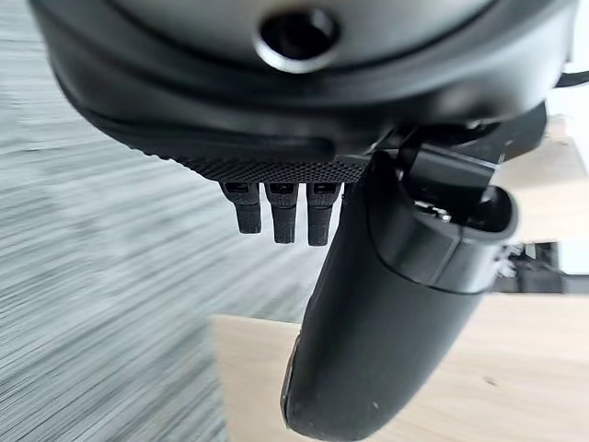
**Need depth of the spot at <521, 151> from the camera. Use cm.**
5.5

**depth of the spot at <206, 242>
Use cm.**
70.8

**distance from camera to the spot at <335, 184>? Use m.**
0.112

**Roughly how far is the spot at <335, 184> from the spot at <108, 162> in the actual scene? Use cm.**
62.7

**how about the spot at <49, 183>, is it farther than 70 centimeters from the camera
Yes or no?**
no

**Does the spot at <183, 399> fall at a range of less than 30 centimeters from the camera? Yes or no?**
no

